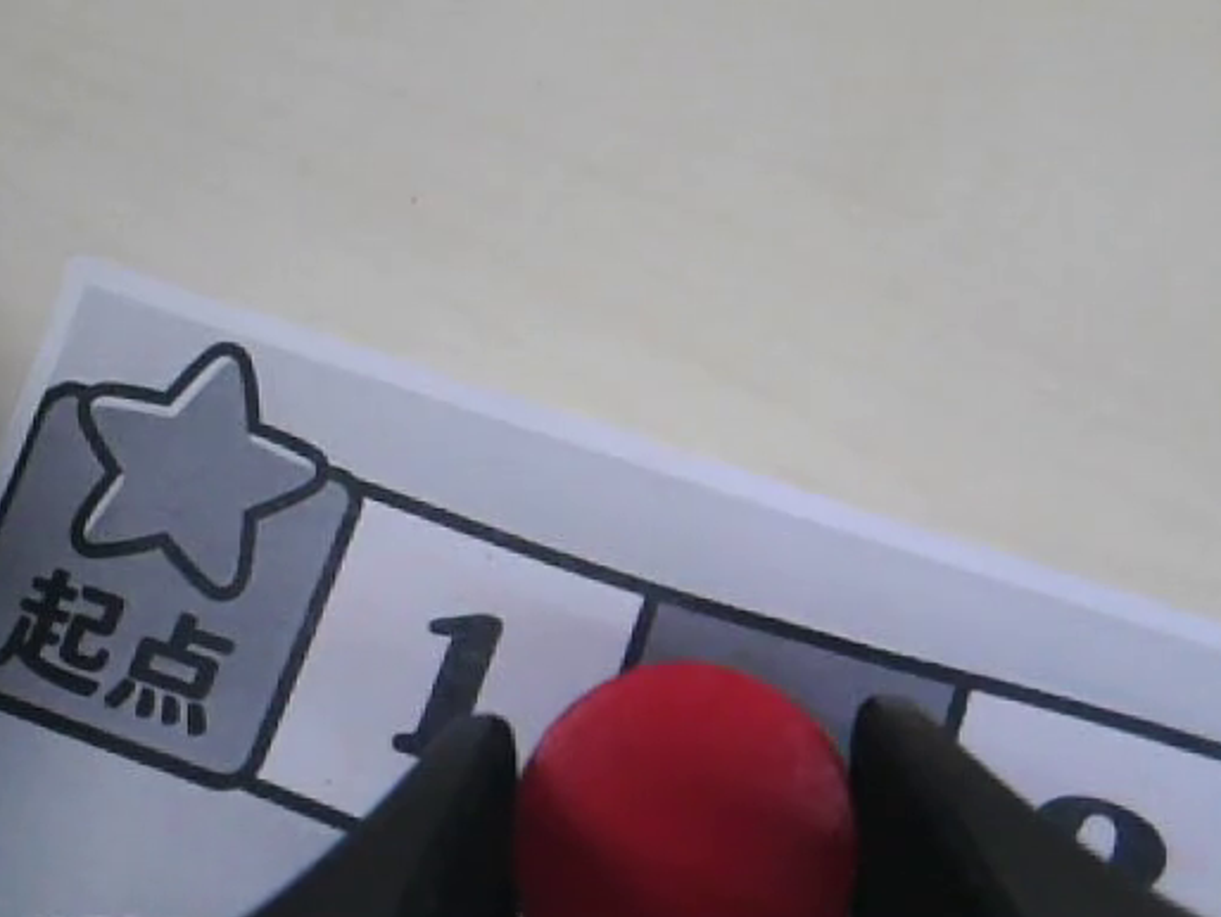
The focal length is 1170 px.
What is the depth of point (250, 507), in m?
0.177
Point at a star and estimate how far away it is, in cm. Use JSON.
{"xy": [193, 462], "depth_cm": 17.9}
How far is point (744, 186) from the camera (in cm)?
17.9
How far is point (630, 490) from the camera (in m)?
0.173
